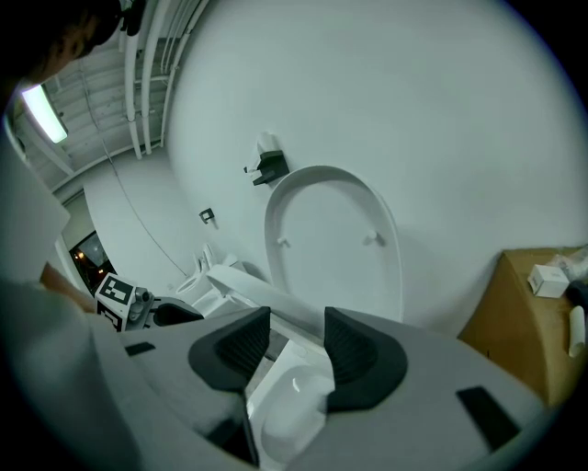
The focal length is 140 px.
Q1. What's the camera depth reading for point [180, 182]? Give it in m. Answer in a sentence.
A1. Relative to the camera, point [180, 182] sits at a depth of 1.70 metres.

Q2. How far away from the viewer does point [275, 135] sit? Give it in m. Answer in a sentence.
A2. Looking through the camera, point [275, 135] is about 0.49 metres away.

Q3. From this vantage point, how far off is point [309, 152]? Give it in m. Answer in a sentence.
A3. From the viewpoint of this photo, point [309, 152] is 0.45 metres away.

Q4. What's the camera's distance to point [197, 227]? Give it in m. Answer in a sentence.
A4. Point [197, 227] has a depth from the camera of 2.14 metres.

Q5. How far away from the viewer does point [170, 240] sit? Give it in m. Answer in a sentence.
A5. The picture puts point [170, 240] at a depth of 1.83 metres.

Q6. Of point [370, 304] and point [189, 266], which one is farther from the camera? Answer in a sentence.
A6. As for point [189, 266] and point [370, 304], the farther away is point [189, 266].

